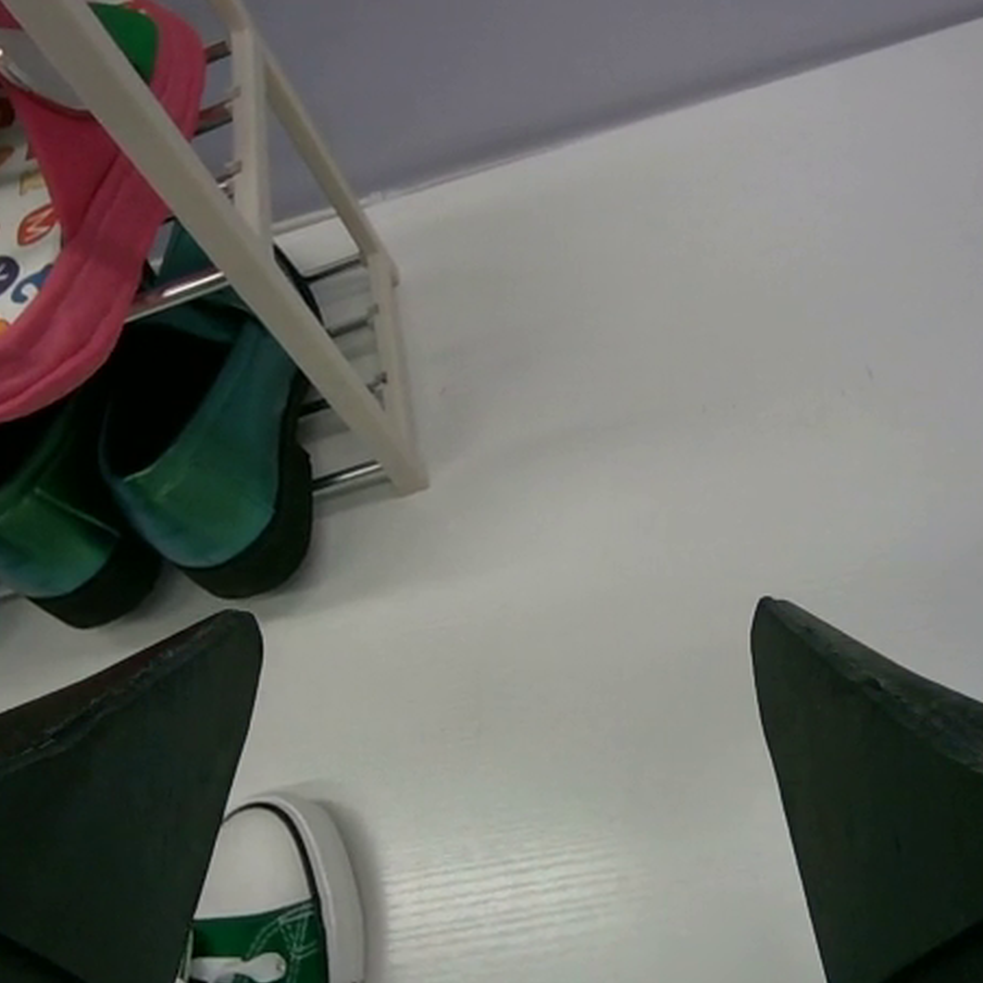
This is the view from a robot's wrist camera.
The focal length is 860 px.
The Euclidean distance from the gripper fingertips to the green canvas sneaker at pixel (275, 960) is 29.3 cm.
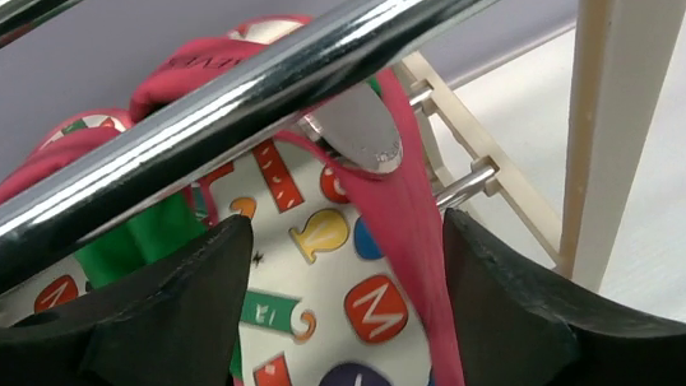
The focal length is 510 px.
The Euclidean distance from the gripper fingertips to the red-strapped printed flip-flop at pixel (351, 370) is 4.8 cm.
